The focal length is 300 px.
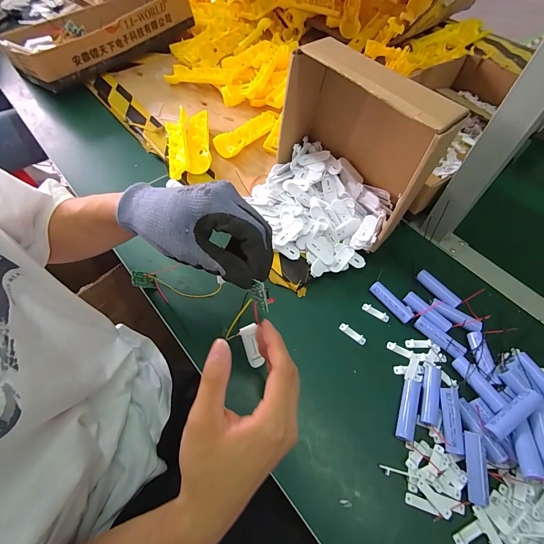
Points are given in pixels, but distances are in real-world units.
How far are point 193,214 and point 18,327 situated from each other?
0.700ft

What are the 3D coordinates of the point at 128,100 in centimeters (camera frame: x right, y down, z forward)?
(-31.7, -38.0, 67.4)

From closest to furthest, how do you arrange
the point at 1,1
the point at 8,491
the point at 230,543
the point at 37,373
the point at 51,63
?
the point at 8,491
the point at 37,373
the point at 230,543
the point at 51,63
the point at 1,1

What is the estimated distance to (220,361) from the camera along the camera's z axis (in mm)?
234

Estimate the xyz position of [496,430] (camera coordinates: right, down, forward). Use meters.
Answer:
(0.227, 0.160, 0.308)

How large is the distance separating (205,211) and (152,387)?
307 millimetres

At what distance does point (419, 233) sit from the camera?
1.605ft

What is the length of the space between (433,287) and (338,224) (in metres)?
0.160

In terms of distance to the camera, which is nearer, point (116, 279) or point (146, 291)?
point (146, 291)

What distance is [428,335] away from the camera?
0.389 metres

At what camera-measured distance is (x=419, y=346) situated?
390 millimetres

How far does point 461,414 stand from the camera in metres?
0.335

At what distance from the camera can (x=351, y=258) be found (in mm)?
442

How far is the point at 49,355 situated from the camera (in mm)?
314

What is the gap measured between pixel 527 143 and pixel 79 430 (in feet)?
3.035

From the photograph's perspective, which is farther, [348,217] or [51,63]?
[51,63]

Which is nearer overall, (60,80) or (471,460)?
(471,460)

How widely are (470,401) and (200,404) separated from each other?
306 millimetres

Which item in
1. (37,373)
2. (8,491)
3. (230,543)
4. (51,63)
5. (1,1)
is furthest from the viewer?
(1,1)

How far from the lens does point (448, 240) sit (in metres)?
0.481

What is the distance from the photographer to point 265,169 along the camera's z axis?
562mm

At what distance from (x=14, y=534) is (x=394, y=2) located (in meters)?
1.171

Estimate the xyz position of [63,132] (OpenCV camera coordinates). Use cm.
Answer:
(-43.2, -29.0, 63.1)
